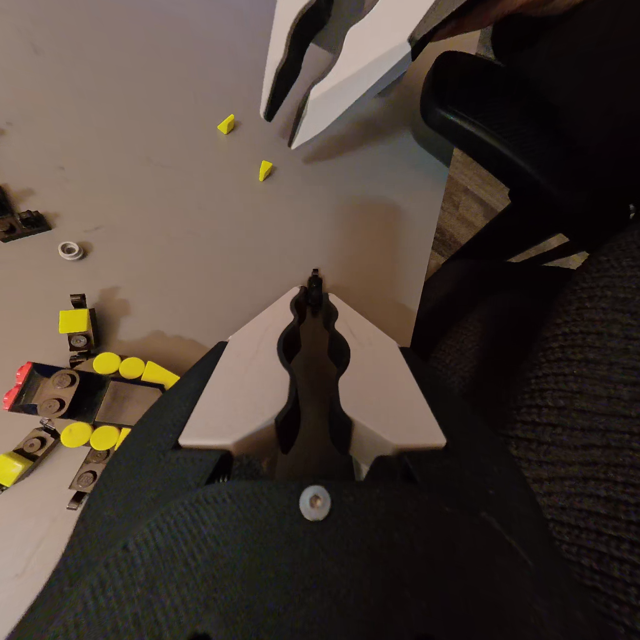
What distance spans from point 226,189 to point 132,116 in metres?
0.056

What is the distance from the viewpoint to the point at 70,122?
0.126m

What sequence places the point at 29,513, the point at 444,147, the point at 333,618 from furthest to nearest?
the point at 444,147, the point at 29,513, the point at 333,618

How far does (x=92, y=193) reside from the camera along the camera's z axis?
0.123 meters

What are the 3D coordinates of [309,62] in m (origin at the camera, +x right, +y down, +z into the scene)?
(-0.007, -0.188, 0.196)

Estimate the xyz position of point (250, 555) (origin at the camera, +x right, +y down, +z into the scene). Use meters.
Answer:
(-0.011, 0.038, 0.044)

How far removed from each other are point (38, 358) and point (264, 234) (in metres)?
0.112

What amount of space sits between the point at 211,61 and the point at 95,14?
57 mm

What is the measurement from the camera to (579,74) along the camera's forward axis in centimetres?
16.5

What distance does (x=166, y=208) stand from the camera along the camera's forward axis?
0.443ft

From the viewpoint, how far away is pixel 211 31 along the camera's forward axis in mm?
167

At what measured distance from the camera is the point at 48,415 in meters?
0.086

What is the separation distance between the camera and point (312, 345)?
0.150 meters

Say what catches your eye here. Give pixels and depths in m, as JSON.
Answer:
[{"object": "black chair armrest", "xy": [485, 114], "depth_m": 0.182}]

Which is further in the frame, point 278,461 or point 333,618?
point 278,461

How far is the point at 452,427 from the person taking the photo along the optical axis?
0.068 metres

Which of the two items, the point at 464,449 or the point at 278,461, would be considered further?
the point at 278,461

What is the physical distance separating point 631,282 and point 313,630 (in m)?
0.163
